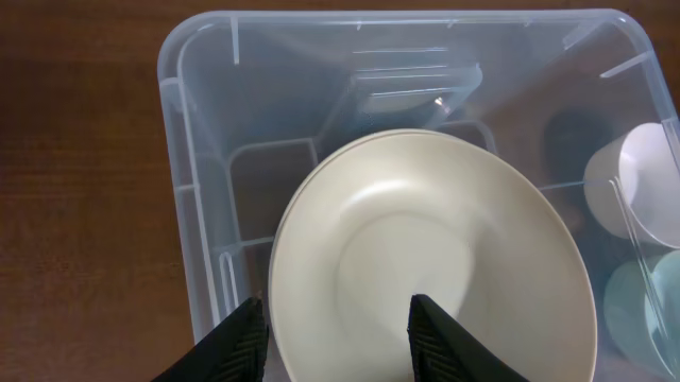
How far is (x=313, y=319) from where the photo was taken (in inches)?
8.44

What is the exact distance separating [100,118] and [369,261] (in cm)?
22.7

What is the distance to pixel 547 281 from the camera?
0.251 meters

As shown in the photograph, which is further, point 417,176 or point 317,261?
point 417,176

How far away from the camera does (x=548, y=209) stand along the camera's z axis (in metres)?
0.244

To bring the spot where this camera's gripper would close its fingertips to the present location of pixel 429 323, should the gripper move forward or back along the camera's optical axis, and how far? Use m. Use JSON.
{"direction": "back", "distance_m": 0.019}

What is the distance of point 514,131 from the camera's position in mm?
342

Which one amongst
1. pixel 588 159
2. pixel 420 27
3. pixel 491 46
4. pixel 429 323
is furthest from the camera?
pixel 588 159

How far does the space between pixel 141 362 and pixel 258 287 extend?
8.9 cm

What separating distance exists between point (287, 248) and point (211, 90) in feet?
0.318

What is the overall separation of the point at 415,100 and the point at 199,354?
0.217 metres

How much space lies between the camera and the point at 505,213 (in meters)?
0.262

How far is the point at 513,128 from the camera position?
0.342m

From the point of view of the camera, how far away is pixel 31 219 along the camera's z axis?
230mm

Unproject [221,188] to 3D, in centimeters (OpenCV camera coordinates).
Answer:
(-8.3, -0.2, 24.0)

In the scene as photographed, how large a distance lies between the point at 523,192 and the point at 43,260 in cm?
33.5

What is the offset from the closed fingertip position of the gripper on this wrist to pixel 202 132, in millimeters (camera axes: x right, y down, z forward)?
(-61, -60, 59)

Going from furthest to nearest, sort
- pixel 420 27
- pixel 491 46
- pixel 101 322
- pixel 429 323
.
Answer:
pixel 101 322 → pixel 491 46 → pixel 420 27 → pixel 429 323

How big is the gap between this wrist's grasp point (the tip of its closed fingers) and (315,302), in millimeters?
132

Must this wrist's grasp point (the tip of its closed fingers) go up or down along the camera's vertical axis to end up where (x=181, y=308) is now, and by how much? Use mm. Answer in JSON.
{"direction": "down", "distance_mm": 48}

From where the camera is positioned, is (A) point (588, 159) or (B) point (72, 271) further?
(A) point (588, 159)

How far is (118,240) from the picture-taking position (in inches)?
9.47

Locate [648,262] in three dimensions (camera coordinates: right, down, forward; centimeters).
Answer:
(27.9, 6.4, 31.0)

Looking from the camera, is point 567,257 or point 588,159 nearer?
point 567,257

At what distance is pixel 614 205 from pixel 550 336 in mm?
187

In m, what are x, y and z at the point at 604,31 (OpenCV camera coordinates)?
(0.164, -0.100, 0.213)

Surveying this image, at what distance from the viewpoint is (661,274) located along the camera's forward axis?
30.0 cm
